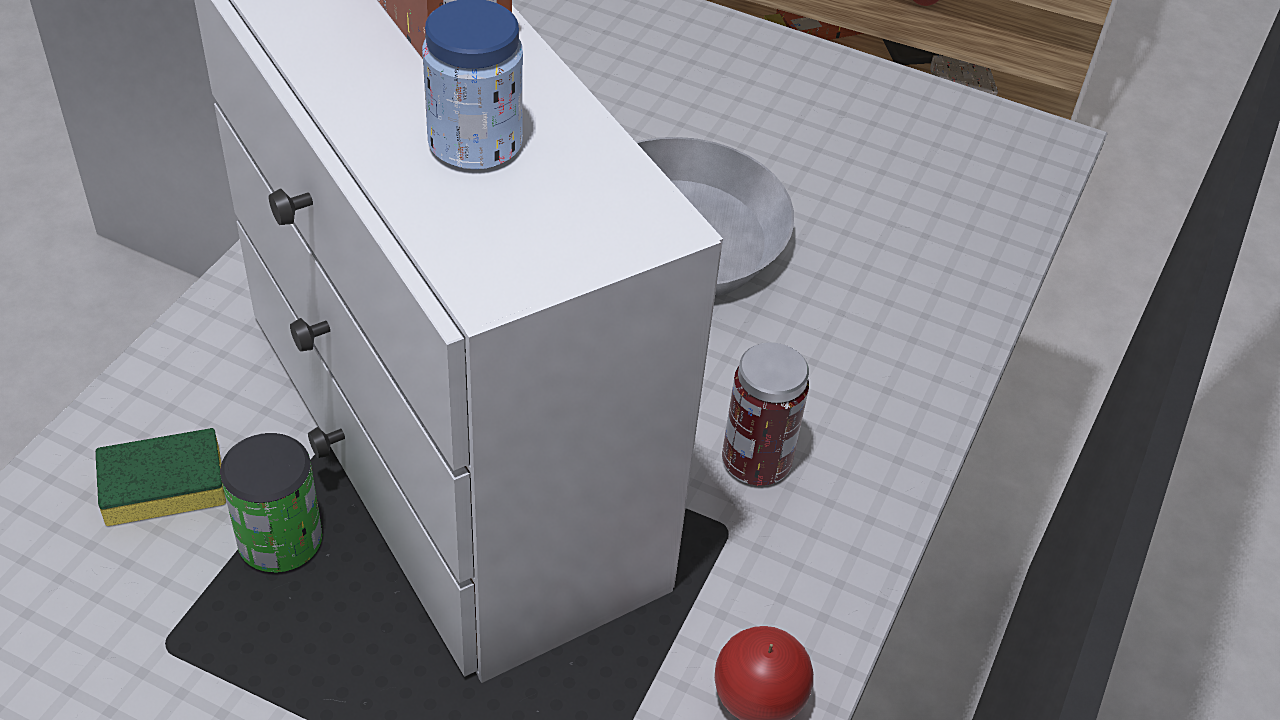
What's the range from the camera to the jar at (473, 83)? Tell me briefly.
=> I'd say 96 centimetres.
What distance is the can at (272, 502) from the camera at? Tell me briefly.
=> It's roughly 121 centimetres from the lens.
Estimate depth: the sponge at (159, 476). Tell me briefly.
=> Maybe 131 centimetres.
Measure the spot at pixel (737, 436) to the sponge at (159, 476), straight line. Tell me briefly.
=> My estimate is 52 centimetres.
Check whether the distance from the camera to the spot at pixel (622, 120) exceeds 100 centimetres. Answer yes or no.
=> Yes
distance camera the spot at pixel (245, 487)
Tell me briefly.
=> The spot at pixel (245, 487) sits about 121 centimetres away.
